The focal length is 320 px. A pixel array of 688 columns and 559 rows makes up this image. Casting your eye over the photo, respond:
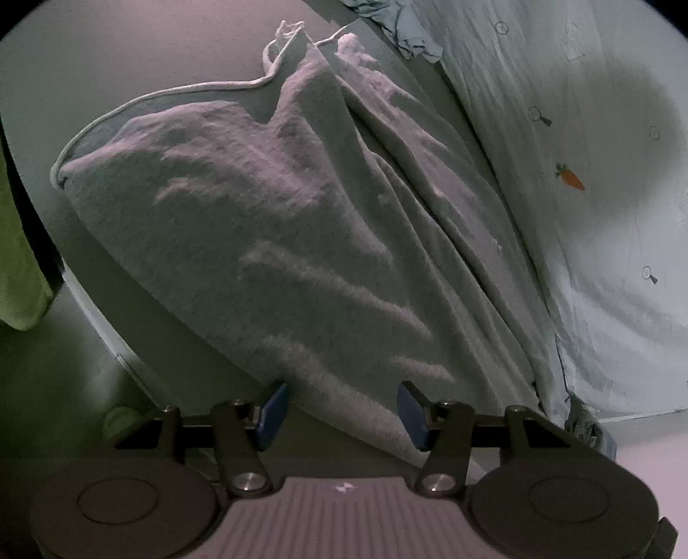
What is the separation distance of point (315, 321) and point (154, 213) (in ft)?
0.32

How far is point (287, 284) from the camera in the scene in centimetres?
15.7

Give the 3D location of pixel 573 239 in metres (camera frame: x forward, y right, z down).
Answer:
(0.567, 0.499, -0.140)

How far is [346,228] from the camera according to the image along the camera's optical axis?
18.5 cm

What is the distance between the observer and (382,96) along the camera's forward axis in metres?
0.30

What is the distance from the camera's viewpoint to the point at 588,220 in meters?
0.52

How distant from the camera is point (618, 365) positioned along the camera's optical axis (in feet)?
2.22

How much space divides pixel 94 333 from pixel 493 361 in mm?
812

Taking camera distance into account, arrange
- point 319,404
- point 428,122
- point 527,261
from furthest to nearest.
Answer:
point 527,261
point 428,122
point 319,404

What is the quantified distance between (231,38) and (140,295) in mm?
213

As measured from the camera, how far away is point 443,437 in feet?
0.25

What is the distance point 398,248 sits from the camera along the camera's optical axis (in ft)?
0.73

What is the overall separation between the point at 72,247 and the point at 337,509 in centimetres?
14.7

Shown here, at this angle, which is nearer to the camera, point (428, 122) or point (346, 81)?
point (346, 81)

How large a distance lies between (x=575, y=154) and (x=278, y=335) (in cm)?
63.7

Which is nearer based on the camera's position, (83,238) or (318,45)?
(83,238)

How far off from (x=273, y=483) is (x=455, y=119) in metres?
0.62

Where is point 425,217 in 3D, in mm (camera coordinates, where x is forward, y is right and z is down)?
(271, 70, -75)

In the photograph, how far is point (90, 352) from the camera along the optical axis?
1.902 ft

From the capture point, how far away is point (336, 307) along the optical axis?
0.569ft

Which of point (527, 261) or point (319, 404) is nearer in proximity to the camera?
point (319, 404)

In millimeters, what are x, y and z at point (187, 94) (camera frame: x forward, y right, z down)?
(143, -92, -122)

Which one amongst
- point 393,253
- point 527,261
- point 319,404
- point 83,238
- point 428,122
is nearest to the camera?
point 83,238
